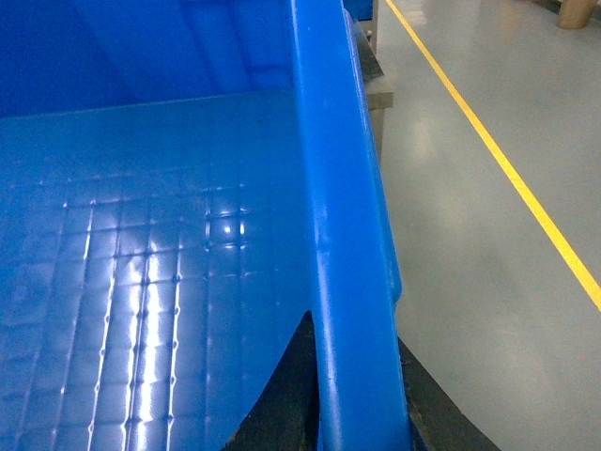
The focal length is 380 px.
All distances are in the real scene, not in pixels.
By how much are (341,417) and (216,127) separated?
0.261m

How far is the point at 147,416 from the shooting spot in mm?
216

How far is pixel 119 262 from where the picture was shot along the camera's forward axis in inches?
10.08

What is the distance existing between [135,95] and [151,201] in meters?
0.091

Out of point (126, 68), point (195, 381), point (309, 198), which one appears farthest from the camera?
point (126, 68)

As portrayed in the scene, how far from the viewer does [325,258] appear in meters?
0.077

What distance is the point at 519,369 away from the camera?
102.1 centimetres

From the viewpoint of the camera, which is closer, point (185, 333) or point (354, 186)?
point (354, 186)

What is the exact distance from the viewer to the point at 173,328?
23.6cm

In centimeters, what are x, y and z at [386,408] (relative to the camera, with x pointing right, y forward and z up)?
(1.4, 6.7, -3.1)

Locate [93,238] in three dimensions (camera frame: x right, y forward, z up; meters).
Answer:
(-0.151, 0.264, -0.003)

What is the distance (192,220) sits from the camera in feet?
0.866

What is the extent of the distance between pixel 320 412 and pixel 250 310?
0.172 m

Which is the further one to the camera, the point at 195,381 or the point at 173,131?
the point at 173,131

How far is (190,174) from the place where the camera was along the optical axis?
0.278 m

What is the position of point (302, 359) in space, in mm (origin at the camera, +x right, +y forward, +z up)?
(-1, 74, -25)

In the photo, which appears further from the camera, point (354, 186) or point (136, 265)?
point (136, 265)

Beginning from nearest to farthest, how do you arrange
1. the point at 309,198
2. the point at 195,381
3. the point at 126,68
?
the point at 309,198 < the point at 195,381 < the point at 126,68

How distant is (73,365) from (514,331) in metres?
1.124

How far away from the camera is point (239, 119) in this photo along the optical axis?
0.953ft

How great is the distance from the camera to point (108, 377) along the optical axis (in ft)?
0.744

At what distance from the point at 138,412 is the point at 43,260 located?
0.128m

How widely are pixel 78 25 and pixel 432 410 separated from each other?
0.334 m
